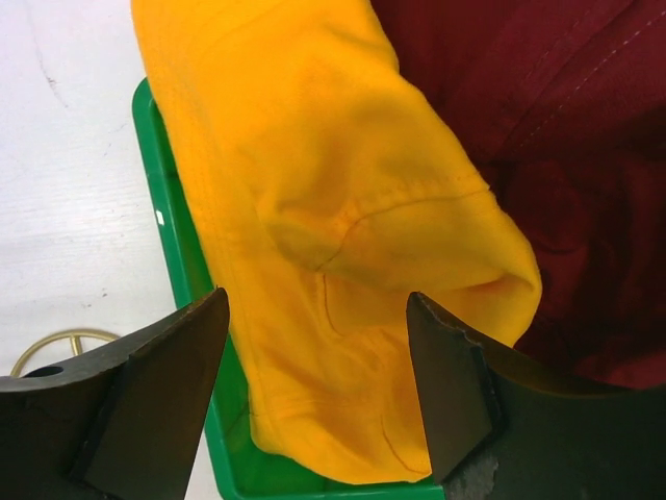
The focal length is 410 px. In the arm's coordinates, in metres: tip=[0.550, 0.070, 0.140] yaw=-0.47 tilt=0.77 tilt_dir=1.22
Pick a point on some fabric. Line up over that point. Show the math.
Fabric: at (338, 202)
Where the gripper would land: (329, 281)
Gap right in the image ≈ 0.009 m
Gap up in the image ≈ 0.036 m
Image right, in the arm's axes = (cos(yaw), sin(yaw)) = (cos(-0.47), sin(-0.47)) = (0.892, -0.453)
Image up, in the arm's axes = (-sin(yaw), cos(yaw)) = (0.453, 0.892)
Move = gap right × image right + gap up × image up = 0.009 × (0.892, -0.453) + 0.036 × (0.453, 0.892) = (0.024, 0.028) m
Target = tip + move = (0.550, 0.070) + (0.024, 0.028) = (0.574, 0.098) m
Distance to move = √(0.024² + 0.028²) = 0.037 m
Lined up to begin with (within 0.02 m)? 0.037 ≥ 0.02, so no
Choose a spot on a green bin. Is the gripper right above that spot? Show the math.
Green bin: at (248, 473)
Where the gripper would land: (329, 281)
Gap right in the image ≈ -0.053 m
Gap up in the image ≈ -0.127 m
Image right, in the arm's axes = (cos(yaw), sin(yaw)) = (cos(-0.47), sin(-0.47)) = (0.892, -0.453)
Image up, in the arm's axes = (-sin(yaw), cos(yaw)) = (0.453, 0.892)
Move = gap right × image right + gap up × image up = -0.053 × (0.892, -0.453) + (-0.127) × (0.453, 0.892) = (-0.105, -0.089) m
Target = tip + move = (0.550, 0.070) + (-0.105, -0.089) = (0.445, -0.019) m
Distance to move = √((-0.105)² + (-0.089)²) = 0.138 m
Lined up (within 0.02 m)? 0.138 ≥ 0.02, so no
